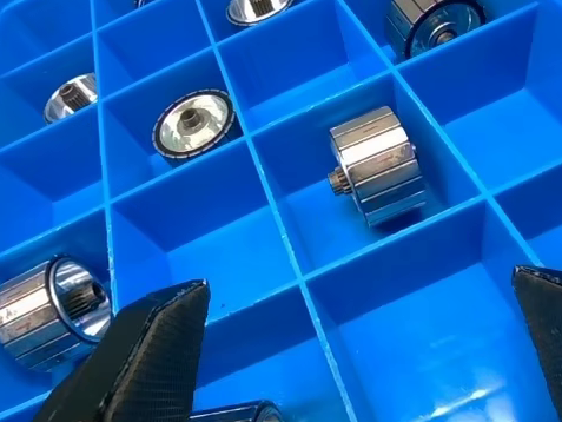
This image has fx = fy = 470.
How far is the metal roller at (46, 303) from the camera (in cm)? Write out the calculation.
Physical span ≈ 3.1 cm
Opposite edges: (30, 270), (74, 359)
Span in the image = √((74 - 30)² + (359 - 270)²) = 99 px
Depth = focal length · physical span / span in the image = 470 · 3.1 / 99 = 14.7 cm
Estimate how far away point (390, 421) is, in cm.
12.3
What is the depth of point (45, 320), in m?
0.14
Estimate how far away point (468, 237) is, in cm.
12.6
